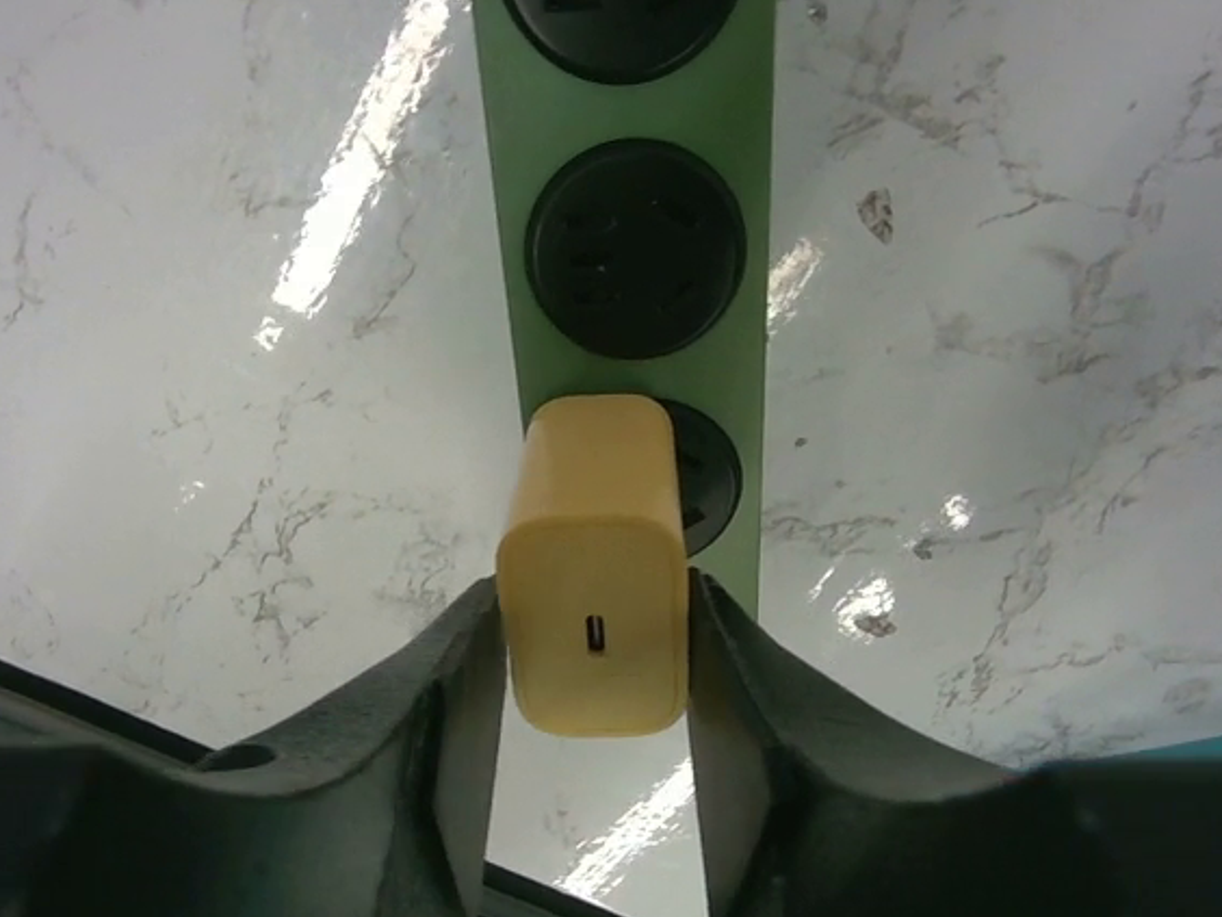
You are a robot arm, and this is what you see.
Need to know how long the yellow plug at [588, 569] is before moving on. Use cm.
5.7 cm, roughly.

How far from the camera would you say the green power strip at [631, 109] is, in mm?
About 130 mm.

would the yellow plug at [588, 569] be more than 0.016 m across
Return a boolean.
True

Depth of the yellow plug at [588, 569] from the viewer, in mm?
It's roughly 124 mm from the lens.

